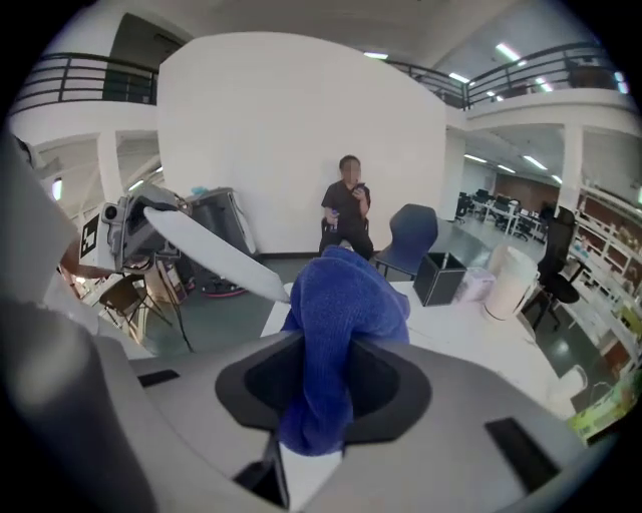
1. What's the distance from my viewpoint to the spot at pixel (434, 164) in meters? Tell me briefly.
Estimated at 1.41 meters.
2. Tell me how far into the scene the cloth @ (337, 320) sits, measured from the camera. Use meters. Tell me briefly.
About 0.07 meters.
